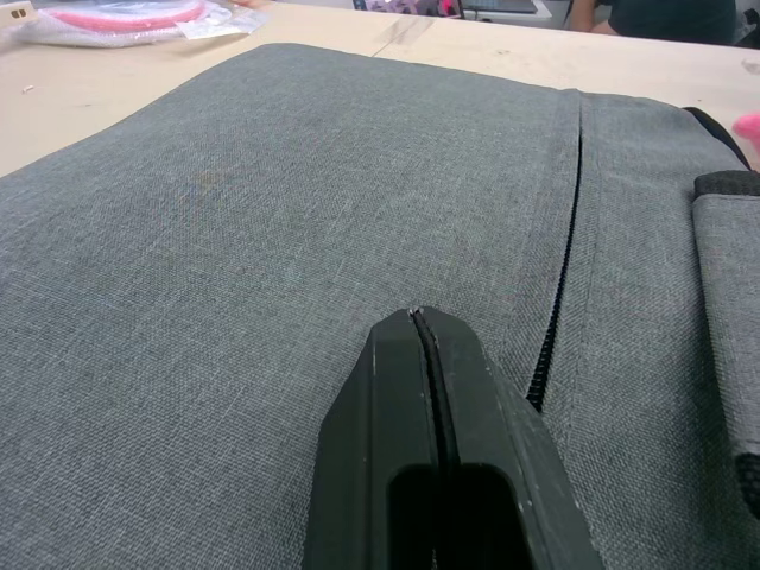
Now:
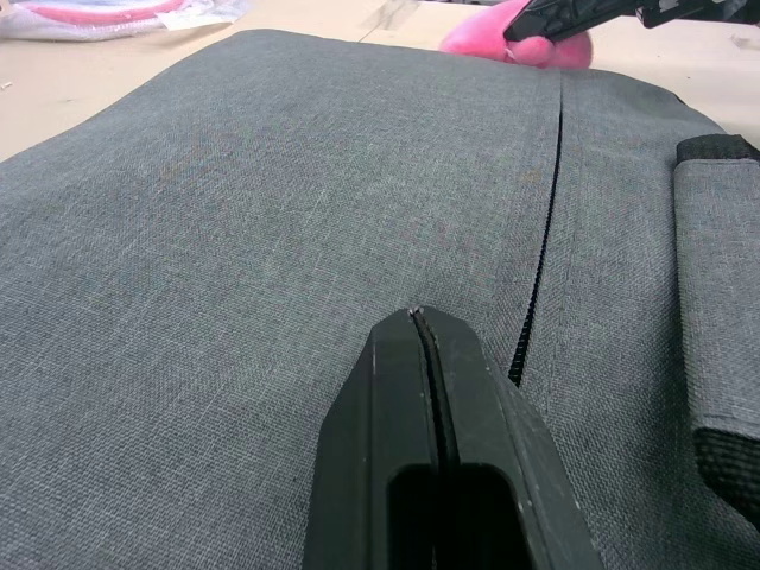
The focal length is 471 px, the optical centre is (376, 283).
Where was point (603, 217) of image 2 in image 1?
[622, 240]
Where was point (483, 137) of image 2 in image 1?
[503, 156]
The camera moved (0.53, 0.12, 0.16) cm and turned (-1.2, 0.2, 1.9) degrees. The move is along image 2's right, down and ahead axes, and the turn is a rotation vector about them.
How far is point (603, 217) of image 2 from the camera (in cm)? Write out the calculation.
Match in image 1: (622, 240)
Lens distortion: small
Without the rotation = (622, 240) rotated by (1.2, -0.2, -1.9) degrees = (619, 222)
Disparity in x = 619 − 603 = 16 px
Pixels from centre = 619 − 376 = 243 px
Depth = (focal length × move right − pixels from centre × move ahead) / disparity = (471 × 0.53 − 243 × 0.16) / 16 = (249.63 − 38.88) / 16 = 210.75 / 16 = 13.2 cm
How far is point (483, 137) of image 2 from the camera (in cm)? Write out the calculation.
Match in image 1: (503, 156)
Lens distortion: small
Without the rotation = (503, 156) rotated by (1.2, -0.2, -1.9) degrees = (498, 141)
Disparity in x = 498 − 483 = 15 px
Pixels from centre = 498 − 376 = 122 px
Depth = (focal length × move right − pixels from centre × move ahead) / disparity = (471 × 0.53 − 122 × 0.16) / 15 = (249.63 − 19.52) / 15 = 230.11 / 15 = 15.3 cm
